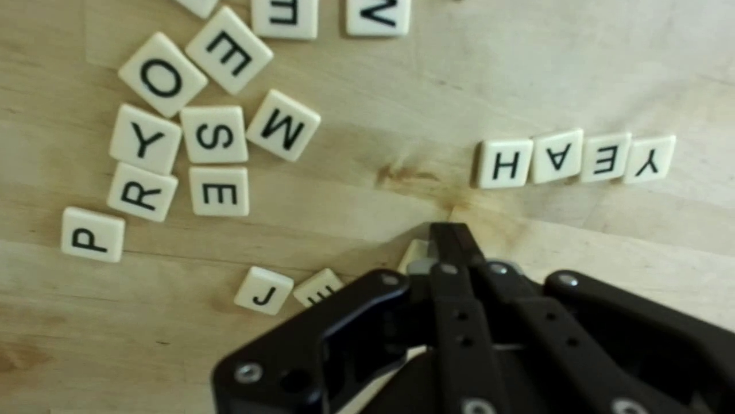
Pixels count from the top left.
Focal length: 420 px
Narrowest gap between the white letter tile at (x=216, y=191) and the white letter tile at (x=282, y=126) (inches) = 0.4in
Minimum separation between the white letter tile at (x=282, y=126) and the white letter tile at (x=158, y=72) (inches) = 0.7in
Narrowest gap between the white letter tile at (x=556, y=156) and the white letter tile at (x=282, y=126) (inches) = 3.1in
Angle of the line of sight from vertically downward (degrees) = 31°
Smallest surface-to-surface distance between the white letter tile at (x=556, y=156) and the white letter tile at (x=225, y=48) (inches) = 3.8in
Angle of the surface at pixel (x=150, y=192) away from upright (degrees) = 90°
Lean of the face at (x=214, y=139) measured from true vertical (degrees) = 90°
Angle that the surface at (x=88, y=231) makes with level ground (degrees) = 1°
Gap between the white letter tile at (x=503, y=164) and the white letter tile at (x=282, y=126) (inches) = 2.3in
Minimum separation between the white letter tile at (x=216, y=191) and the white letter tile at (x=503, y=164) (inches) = 3.3in
